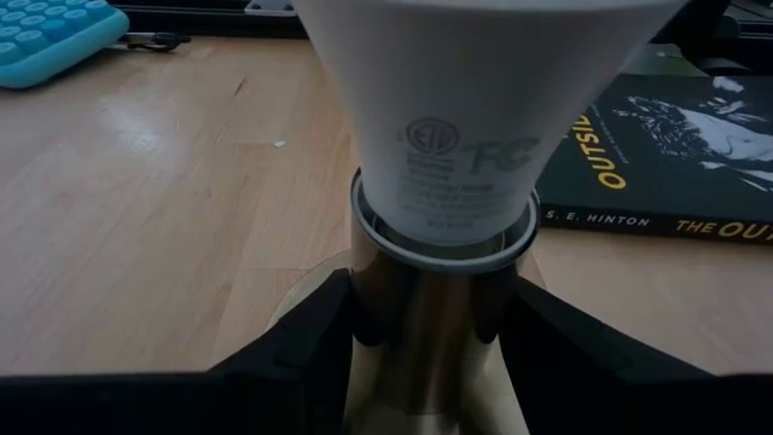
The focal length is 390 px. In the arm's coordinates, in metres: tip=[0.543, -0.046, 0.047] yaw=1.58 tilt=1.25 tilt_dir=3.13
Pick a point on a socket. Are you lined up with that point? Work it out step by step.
Socket: pixel (429, 352)
Going straight down, the gripper lands at: (409, 377)
Offset right in the image ≈ -0.001 m
Offset up in the image ≈ -0.023 m, ignoring height (the point only appears above the landing spot because of the viewpoint)
Image right, in the arm's axes = (cos(yaw), sin(yaw)) = (cos(1.58), sin(1.58)) = (-0.009, 1.000)
Image up, in the arm's axes = (-sin(yaw), cos(yaw)) = (-1.000, -0.009)
Move = offset right × image right + offset up × image up = -0.001 × (-0.009, 1.000) + (-0.023) × (-1.000, -0.009) = (0.023, -0.001) m
Target = tip + move = (0.543, -0.046) + (0.023, -0.001) = (0.566, -0.047) m
Length of the move = √(0.023² + (-0.001)²) = 0.023 m
Lined up (within 0.02 m)? 0.023 ≥ 0.02, so no
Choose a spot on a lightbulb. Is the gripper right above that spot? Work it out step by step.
Lightbulb: pixel (465, 110)
Going straight down, the gripper lands at: (409, 377)
Offset right in the image ≈ -0.004 m
Offset up in the image ≈ -0.027 m, ignoring height (the point only appears above the landing spot because of the viewpoint)
Image right, in the arm's axes = (cos(yaw), sin(yaw)) = (cos(1.58), sin(1.58)) = (-0.009, 1.000)
Image up, in the arm's axes = (-sin(yaw), cos(yaw)) = (-1.000, -0.009)
Move = offset right × image right + offset up × image up = -0.004 × (-0.009, 1.000) + (-0.027) × (-1.000, -0.009) = (0.027, -0.004) m
Target = tip + move = (0.543, -0.046) + (0.027, -0.004) = (0.570, -0.050) m
Length of the move = √(0.027² + (-0.004)²) = 0.027 m
Lined up (within 0.02 m)? 0.027 ≥ 0.02, so no
